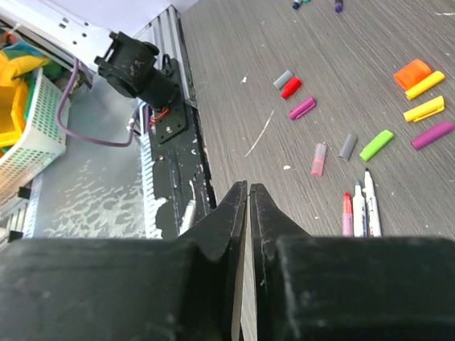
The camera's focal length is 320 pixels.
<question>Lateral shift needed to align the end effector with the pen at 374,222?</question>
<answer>right by 12 cm</answer>
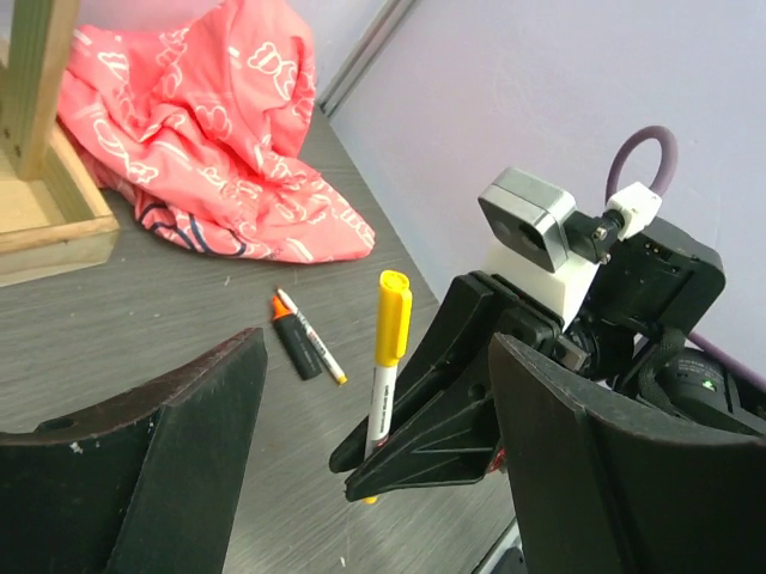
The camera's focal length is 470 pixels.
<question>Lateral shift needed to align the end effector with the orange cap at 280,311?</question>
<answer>left by 11 cm</answer>
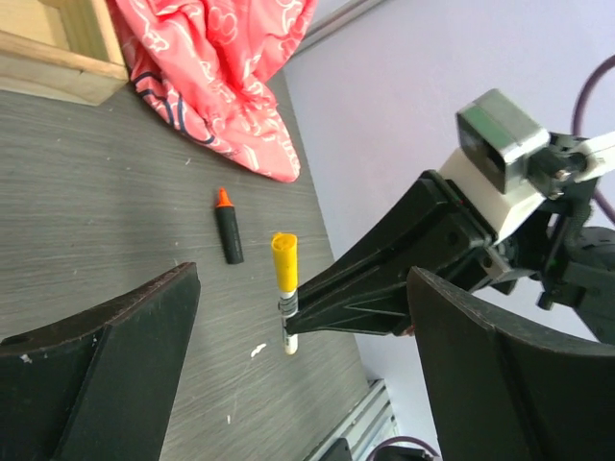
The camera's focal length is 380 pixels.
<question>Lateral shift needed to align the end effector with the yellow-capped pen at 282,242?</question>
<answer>left by 1 cm</answer>
